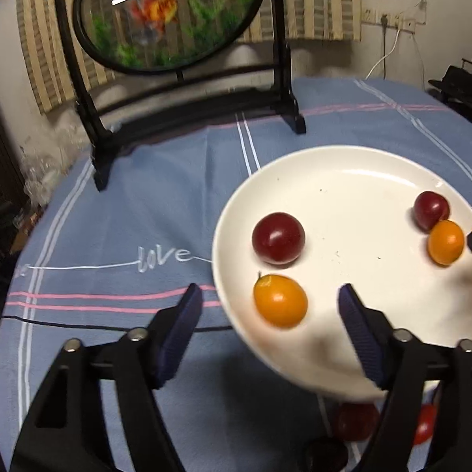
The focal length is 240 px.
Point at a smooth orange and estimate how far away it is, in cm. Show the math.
Pixel: (281, 301)
Endpoints: (262, 317), (296, 282)
Span in the image = √((296 − 262)² + (317 − 282)²) = 49 px
Physical span ≈ 3.2 cm
Distance = focal length × physical span / span in the image = 240 × 3.2 / 49 = 15.7 cm
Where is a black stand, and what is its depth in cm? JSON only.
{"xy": [107, 145], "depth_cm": 34.0}
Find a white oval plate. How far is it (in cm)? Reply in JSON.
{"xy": [351, 196], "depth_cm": 24.9}
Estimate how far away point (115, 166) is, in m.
0.355
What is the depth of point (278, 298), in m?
0.151
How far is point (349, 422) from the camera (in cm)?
10.2
